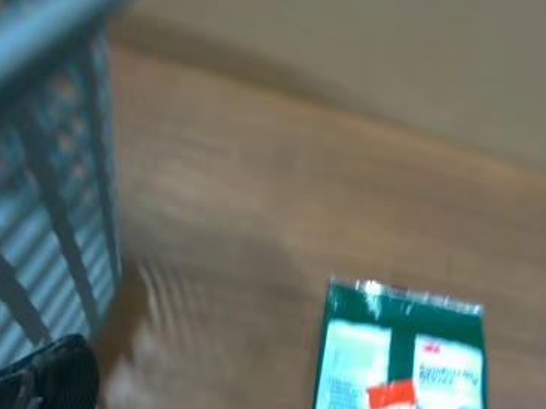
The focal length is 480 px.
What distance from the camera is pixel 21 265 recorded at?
0.253m

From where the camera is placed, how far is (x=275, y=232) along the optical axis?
1.474ft

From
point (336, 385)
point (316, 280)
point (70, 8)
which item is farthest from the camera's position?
point (316, 280)

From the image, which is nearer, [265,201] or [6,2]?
[6,2]

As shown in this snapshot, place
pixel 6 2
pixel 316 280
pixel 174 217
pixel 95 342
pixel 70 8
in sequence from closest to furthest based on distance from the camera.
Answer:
pixel 70 8 < pixel 6 2 < pixel 95 342 < pixel 316 280 < pixel 174 217

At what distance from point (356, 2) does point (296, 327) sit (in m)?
0.305

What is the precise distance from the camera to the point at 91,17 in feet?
0.631

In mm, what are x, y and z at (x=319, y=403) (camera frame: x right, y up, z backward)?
(34, -143, -350)

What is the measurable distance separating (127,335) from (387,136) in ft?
1.087

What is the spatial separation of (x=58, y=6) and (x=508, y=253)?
0.425m

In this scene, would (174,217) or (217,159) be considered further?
(217,159)

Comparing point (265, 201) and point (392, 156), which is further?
point (392, 156)

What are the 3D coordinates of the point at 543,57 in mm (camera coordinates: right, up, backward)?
(258, 141, -423)

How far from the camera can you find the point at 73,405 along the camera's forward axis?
0.092m

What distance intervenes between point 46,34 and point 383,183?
1.220 ft

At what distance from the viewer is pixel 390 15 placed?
1.471 ft

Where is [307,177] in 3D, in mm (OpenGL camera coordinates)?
(36, 27, -491)

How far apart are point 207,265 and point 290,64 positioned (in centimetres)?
24.5

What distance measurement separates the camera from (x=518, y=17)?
403mm

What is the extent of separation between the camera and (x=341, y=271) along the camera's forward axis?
429 millimetres

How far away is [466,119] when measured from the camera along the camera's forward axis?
50.8 cm

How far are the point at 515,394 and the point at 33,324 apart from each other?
0.346m

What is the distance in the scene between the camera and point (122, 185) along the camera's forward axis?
47.0 cm
